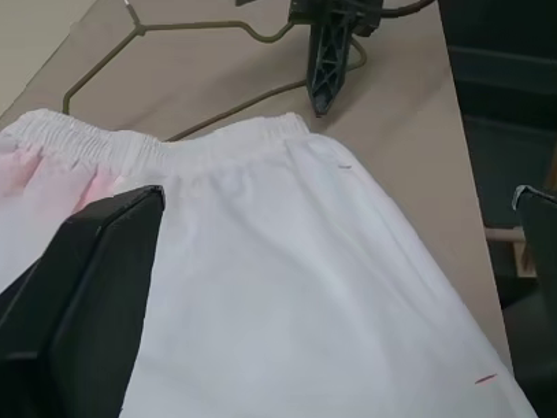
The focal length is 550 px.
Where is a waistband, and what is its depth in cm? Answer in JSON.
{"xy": [52, 133], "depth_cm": 41.7}
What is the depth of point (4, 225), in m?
0.37
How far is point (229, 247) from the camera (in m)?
0.33
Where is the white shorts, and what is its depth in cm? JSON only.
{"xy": [311, 350], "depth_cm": 27.9}
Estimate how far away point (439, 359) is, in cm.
26.6
